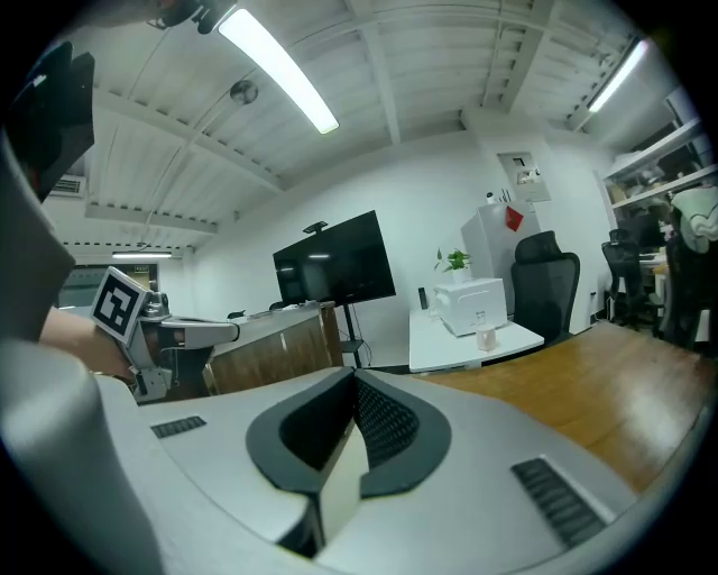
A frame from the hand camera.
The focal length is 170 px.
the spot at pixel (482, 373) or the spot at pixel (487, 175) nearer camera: The spot at pixel (482, 373)
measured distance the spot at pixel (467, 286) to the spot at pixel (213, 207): 3.50m
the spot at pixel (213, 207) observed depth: 2.21m
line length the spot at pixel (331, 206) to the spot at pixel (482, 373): 2.14m
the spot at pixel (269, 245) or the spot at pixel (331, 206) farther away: The spot at pixel (269, 245)
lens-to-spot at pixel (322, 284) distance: 1.55m
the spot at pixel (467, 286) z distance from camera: 0.77m
